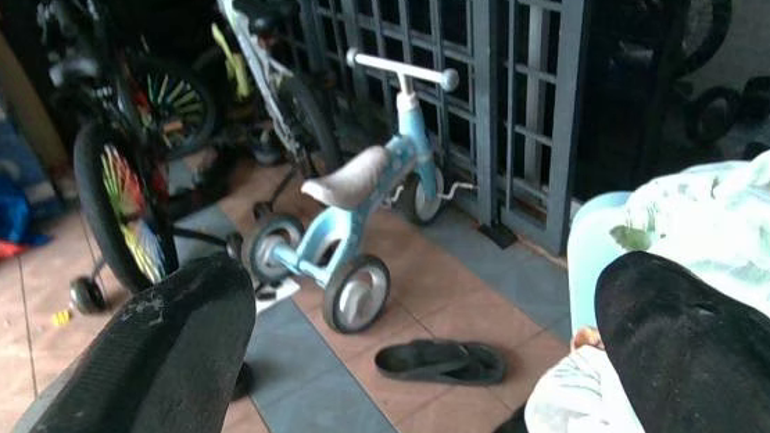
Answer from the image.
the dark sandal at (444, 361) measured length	25.2 cm
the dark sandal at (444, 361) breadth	8.0 cm
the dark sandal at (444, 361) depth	107.3 cm
